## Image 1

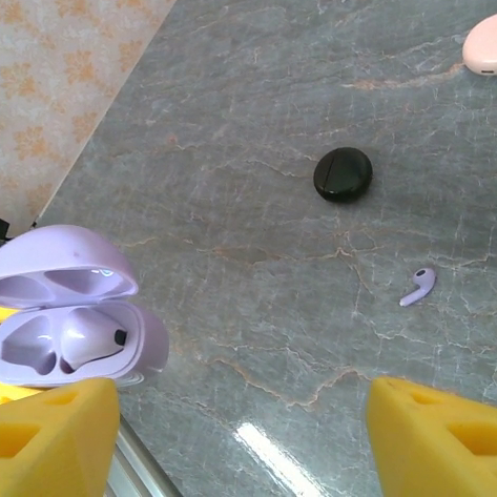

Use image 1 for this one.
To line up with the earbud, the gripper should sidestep right.
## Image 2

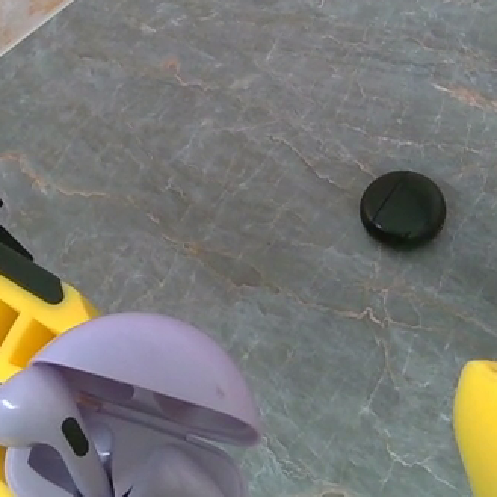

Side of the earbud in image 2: left.
